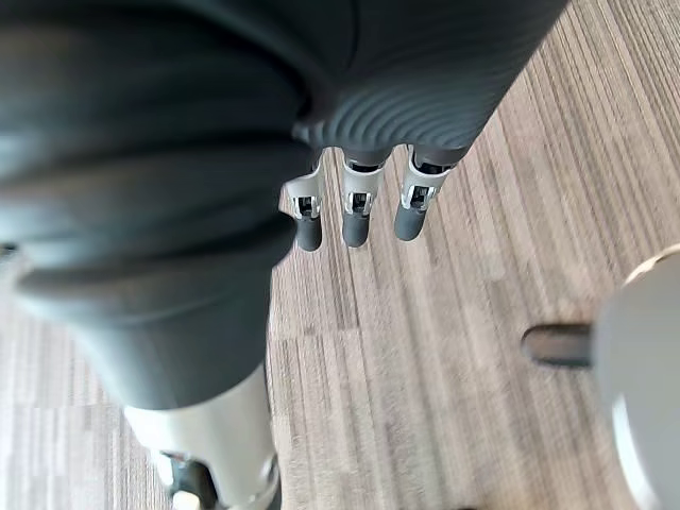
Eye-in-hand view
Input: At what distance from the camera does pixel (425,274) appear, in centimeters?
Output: approx. 58.5cm
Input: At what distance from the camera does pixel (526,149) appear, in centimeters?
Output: approx. 57.0cm
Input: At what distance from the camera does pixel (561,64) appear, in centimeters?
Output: approx. 57.6cm
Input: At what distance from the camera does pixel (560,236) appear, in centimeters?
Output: approx. 53.1cm
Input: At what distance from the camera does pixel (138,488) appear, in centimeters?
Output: approx. 71.9cm
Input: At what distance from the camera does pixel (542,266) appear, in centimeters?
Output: approx. 53.2cm
